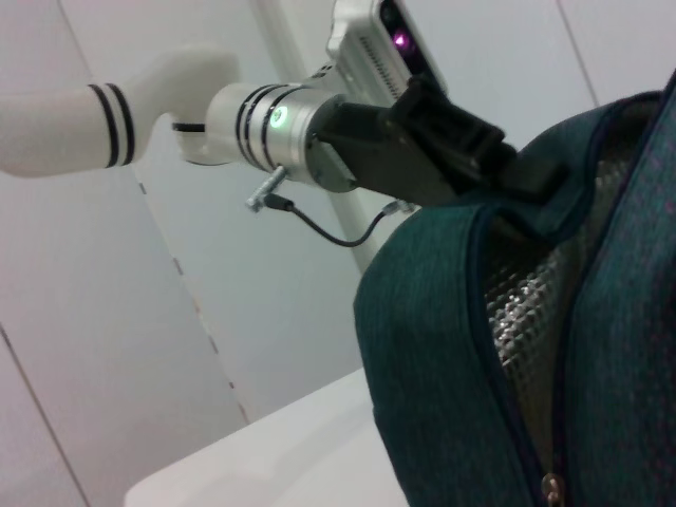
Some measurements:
> At what distance from the camera does the surface at (150, 465) appear, in feet? No need to be exact. Digits only.
4
> What's the range from the camera to the surface at (319, 459), in feet? No need to be exact. Digits only.
2
> What's the camera's distance to the surface at (442, 186), in feet? No need to be exact. Digits only.
1
> How far away does the surface at (293, 289) sit from the point where this was shot, in feet? No need to be exact. Digits only.
4
> What distance separates the surface at (31, 435) from the camera, in feet? No need to be exact. Digits only.
4
> Estimate how far from the lens the surface at (578, 25) is. [feet] No need to be exact. Digits only.
2
